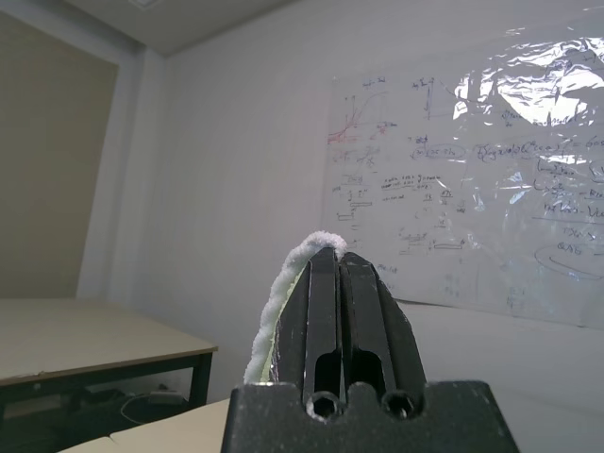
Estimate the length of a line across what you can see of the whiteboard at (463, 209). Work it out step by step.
Real size ≈ 74.2 cm
Opposite edges: (463, 52), (463, 307)
Size in the image = 307 - 52 = 255 px
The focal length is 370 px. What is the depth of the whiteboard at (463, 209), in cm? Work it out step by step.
Depth = focal length × real size / size in the image = 370 × 74.2 / 255 = 107.7 cm
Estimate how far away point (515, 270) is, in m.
0.95
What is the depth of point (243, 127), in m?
1.67
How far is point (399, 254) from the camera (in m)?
1.15
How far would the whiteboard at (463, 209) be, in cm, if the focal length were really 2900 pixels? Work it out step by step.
Depth = focal length × real size / size in the image = 2900 × 74.2 / 255 = 843.8 cm
